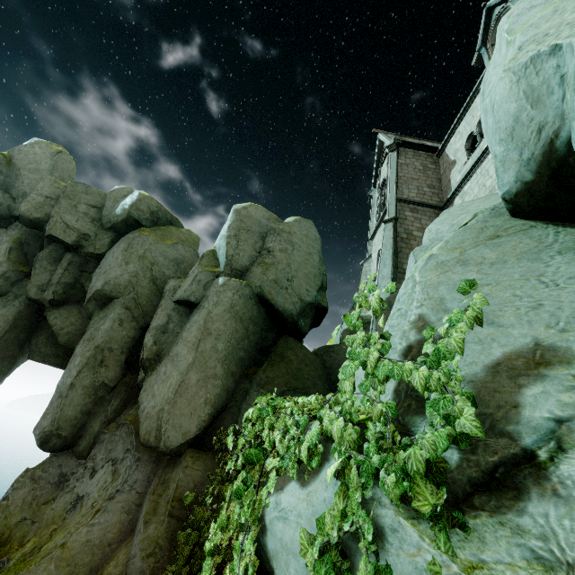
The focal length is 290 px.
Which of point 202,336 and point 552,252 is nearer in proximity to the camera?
point 552,252

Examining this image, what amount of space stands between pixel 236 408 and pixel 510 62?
8126 mm

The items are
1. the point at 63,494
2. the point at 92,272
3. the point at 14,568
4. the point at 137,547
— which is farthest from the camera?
the point at 92,272

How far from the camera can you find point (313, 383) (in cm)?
859

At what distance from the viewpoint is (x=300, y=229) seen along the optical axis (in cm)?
1204

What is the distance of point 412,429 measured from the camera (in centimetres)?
204

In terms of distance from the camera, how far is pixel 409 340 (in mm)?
2586

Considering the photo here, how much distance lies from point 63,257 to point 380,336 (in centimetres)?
1341

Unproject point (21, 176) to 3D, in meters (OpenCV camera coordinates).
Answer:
(-12.57, -5.23, 13.56)

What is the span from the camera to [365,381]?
2.40 m

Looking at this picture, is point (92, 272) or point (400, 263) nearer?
point (92, 272)

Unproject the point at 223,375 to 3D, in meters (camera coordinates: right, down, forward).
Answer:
(-1.72, 2.35, 7.70)

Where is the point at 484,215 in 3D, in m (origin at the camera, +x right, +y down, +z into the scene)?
(2.16, -0.79, 3.15)

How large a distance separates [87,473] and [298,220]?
1087 cm

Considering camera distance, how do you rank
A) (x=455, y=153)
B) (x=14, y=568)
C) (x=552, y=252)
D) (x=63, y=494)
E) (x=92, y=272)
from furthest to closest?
1. (x=455, y=153)
2. (x=92, y=272)
3. (x=63, y=494)
4. (x=14, y=568)
5. (x=552, y=252)

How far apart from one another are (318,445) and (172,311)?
757 centimetres

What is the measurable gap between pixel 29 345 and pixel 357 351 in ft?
48.7

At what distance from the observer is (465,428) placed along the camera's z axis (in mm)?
1638

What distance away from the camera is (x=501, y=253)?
2.57 m

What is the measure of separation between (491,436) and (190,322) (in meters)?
7.76

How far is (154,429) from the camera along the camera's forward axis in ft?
23.7

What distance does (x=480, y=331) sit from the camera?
220 centimetres

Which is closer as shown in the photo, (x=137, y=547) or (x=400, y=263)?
(x=137, y=547)
